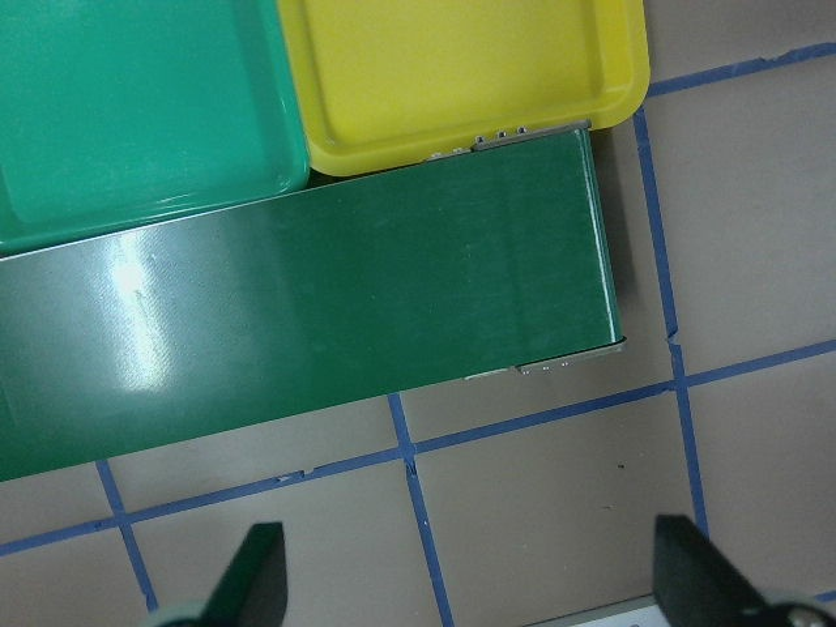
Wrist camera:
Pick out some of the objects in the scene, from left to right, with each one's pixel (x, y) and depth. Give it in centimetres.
- green plastic tray: [115, 114], 44.7 cm
- yellow plastic tray: [379, 84], 45.5 cm

